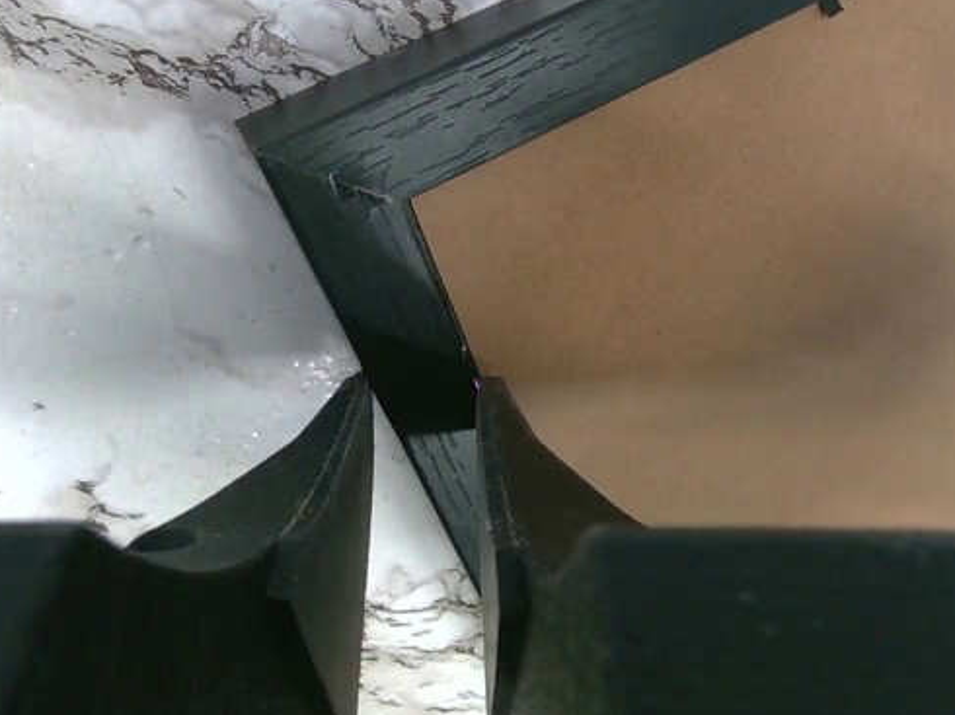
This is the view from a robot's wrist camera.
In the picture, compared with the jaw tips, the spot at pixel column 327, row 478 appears lower.
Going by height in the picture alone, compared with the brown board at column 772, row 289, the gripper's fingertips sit lower.
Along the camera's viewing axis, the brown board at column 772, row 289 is 0.178 m out.
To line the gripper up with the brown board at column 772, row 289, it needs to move 0.080 m to the right.
